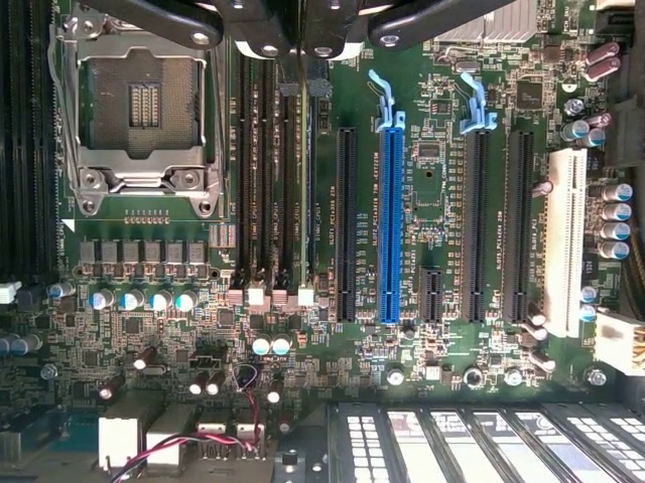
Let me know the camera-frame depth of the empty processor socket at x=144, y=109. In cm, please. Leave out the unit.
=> 18.6
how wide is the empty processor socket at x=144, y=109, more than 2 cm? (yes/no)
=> Yes.
